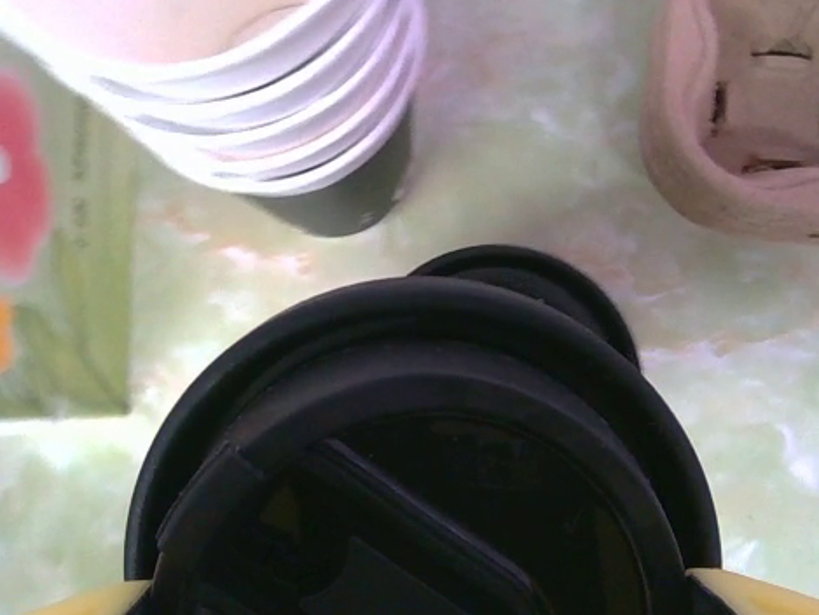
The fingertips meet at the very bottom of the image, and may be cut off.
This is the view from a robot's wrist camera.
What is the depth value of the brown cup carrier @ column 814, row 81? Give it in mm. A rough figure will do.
251 mm.
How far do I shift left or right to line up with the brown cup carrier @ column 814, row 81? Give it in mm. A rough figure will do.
Right: 149 mm.
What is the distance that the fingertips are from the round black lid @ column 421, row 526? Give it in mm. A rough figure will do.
16 mm.
